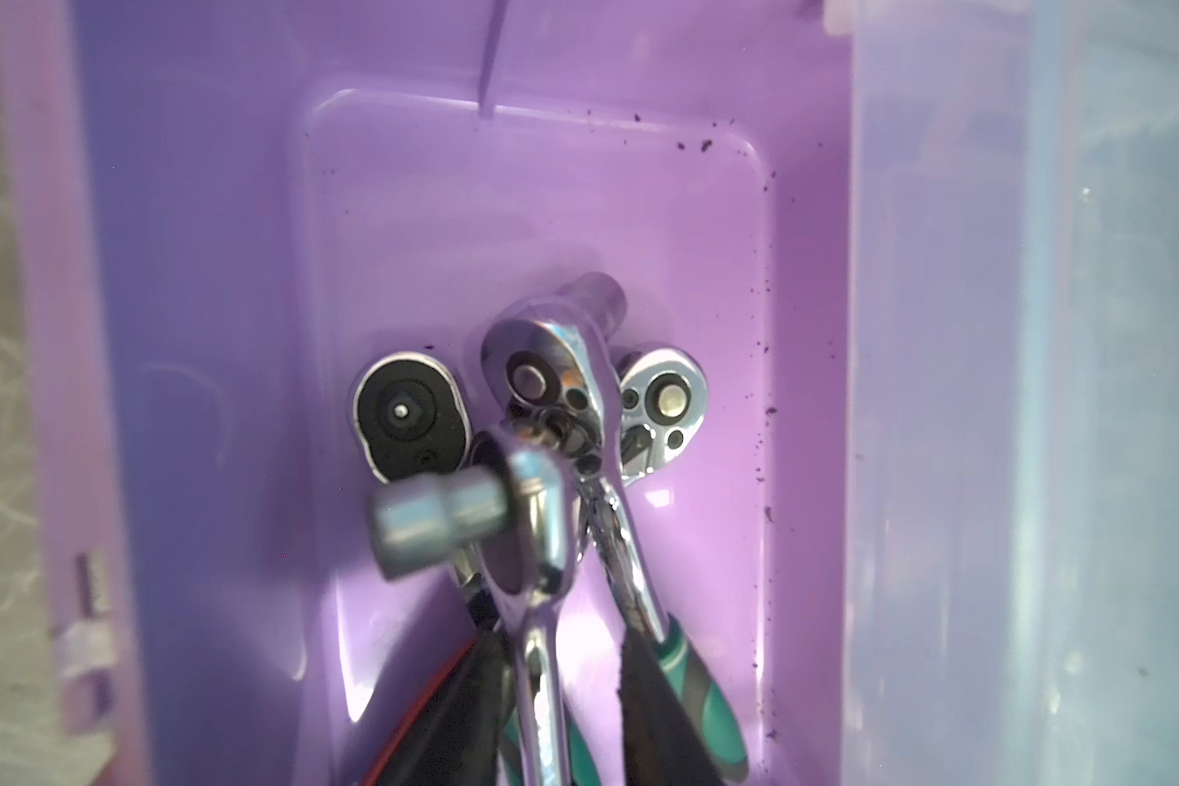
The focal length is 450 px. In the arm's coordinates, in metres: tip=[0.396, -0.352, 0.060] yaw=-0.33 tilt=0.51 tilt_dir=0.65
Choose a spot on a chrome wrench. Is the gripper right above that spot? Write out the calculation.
Chrome wrench: pixel (539, 534)
Where the gripper would land: (557, 659)
Gap right in the picture ~ -0.007 m
Gap up in the picture ~ 0.028 m
Picture right, in the arm's axes = (cos(yaw), sin(yaw)) = (cos(-0.33), sin(-0.33)) = (0.946, -0.324)
Picture up, in the arm's axes = (-sin(yaw), cos(yaw)) = (0.324, 0.946)
Move = gap right * picture right + gap up * picture up = -0.007 * (0.946, -0.324) + 0.028 * (0.324, 0.946) = (0.002, 0.029) m
Target = tip + move = (0.396, -0.352) + (0.002, 0.029) = (0.398, -0.323) m
Length of the move = sqrt(0.002**2 + 0.029**2) = 0.029 m
Lined up (within 0.02 m)? 0.029 >= 0.02, so no
